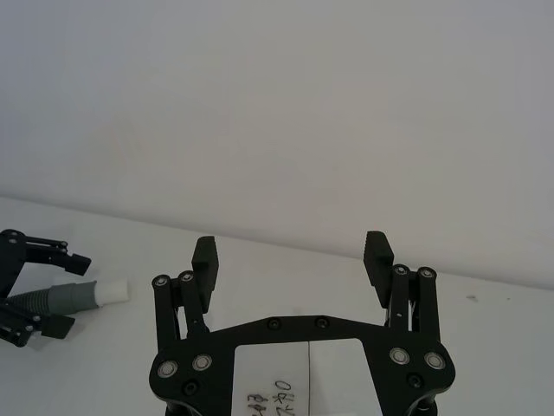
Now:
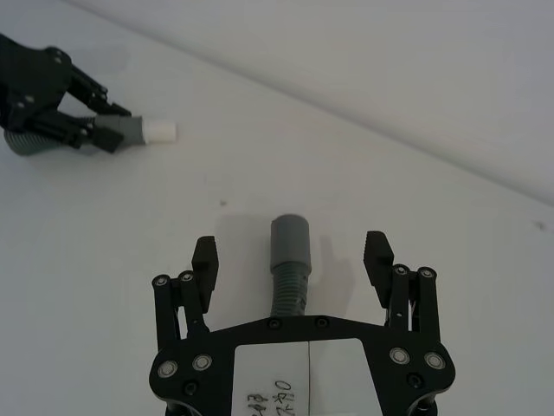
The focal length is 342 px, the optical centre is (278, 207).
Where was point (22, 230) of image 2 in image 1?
out of view
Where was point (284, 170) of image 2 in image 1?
[240, 303]
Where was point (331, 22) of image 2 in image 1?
[254, 168]
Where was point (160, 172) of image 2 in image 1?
[118, 335]
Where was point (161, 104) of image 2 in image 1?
[110, 265]
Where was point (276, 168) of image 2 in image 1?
[233, 303]
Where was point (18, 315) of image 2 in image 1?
out of view
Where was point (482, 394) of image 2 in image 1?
out of view
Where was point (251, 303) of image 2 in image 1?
out of view
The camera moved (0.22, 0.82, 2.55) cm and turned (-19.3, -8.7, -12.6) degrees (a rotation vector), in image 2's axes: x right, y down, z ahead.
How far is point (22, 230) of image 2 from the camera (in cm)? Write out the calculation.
In image 1: out of view, so can't triangulate
Depth ≈ 22.7 cm
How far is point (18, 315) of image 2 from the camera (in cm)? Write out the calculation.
In image 1: out of view, so can't triangulate
Depth ≈ 19.3 cm
